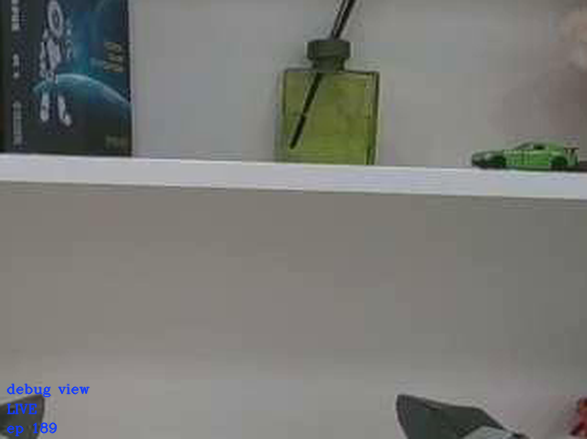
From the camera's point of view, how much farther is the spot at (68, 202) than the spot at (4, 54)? 7.8 inches
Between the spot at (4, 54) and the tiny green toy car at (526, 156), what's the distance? 16.7 inches
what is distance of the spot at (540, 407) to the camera 32.5 inches
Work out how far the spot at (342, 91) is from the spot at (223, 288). 8.8 inches
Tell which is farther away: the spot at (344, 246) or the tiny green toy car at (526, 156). the spot at (344, 246)
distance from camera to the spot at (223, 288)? 29.7 inches
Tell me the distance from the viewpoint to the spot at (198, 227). 29.4 inches
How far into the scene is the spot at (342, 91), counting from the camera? 28.4 inches
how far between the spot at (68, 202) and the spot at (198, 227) 5.2 inches
